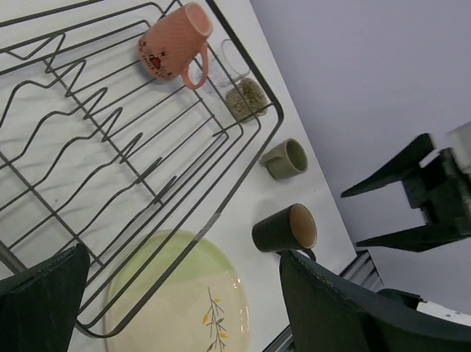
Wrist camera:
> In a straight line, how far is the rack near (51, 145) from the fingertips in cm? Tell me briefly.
28 cm away.
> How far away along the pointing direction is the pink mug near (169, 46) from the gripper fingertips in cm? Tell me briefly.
35 cm forward.
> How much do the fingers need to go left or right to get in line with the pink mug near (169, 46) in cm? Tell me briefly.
Something like 3 cm to the left.
